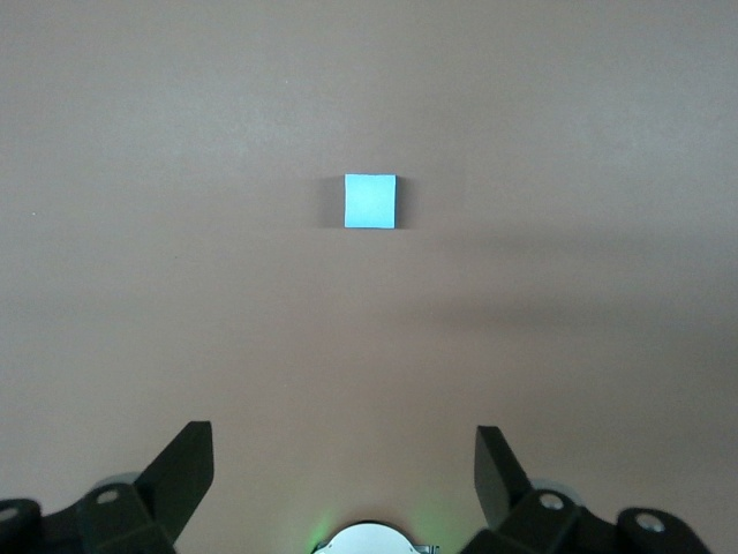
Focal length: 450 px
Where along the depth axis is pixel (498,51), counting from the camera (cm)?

52.8 cm

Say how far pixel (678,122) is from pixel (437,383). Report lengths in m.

0.445 m

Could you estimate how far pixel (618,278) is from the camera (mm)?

580 mm

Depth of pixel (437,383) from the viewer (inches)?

24.4 in

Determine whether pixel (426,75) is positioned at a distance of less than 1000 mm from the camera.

yes

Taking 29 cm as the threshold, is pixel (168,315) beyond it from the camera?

yes

